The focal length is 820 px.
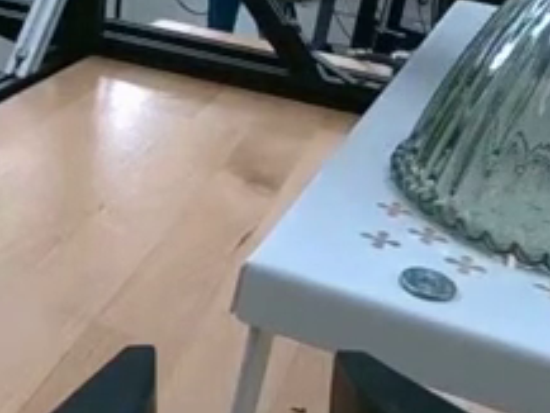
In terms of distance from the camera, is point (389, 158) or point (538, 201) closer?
point (538, 201)

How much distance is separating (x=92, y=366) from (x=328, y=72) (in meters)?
0.465

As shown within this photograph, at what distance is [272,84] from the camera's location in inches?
29.74

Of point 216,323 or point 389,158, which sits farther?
point 216,323

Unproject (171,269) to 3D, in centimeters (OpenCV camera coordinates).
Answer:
(-5.7, 3.4, 44.0)

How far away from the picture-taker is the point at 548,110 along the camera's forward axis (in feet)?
0.556

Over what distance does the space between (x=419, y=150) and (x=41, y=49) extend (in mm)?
586

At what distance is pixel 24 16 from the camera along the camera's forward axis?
786 mm

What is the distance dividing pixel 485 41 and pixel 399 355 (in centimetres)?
7.7

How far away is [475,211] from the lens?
0.548 ft

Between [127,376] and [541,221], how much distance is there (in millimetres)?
99

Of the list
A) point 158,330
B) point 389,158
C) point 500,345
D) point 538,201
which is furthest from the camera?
point 158,330

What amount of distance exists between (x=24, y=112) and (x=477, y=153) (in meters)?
0.505

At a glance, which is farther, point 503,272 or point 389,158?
point 389,158

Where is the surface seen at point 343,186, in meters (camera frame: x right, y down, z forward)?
(0.014, -0.004, 0.181)

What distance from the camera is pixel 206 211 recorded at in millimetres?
513

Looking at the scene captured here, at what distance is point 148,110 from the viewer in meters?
0.666

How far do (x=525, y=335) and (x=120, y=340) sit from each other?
0.865ft

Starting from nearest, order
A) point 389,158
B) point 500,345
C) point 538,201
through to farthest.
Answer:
point 500,345 → point 538,201 → point 389,158

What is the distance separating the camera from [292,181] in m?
0.579

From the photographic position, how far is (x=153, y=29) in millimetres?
805

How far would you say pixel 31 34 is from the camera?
70.2 cm

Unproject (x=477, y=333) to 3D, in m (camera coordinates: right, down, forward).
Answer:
(0.033, 0.021, 0.138)
